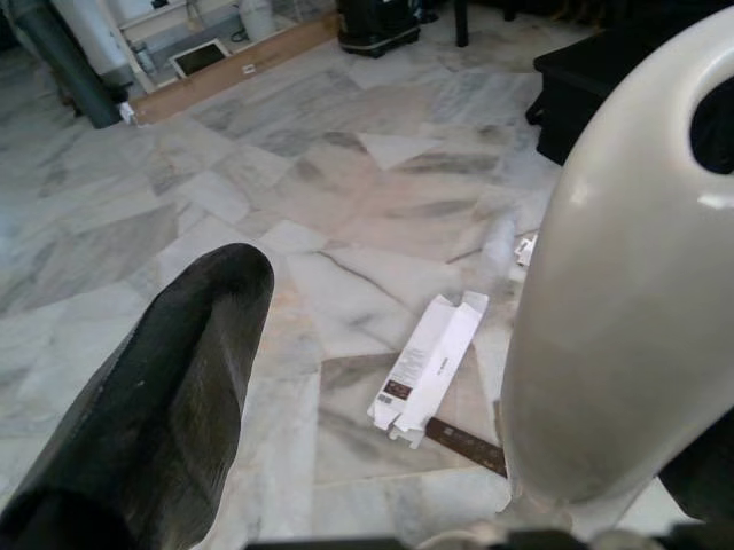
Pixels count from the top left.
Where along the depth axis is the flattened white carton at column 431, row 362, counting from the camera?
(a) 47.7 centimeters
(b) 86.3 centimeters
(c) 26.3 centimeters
b

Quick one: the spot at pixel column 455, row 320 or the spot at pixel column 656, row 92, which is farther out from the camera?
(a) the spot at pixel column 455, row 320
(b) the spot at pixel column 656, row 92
a

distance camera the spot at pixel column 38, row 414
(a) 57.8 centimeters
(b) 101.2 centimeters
b

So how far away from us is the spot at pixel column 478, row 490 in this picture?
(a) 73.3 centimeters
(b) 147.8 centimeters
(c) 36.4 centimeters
a

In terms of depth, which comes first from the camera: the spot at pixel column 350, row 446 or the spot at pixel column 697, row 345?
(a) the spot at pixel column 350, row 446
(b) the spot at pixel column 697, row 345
b

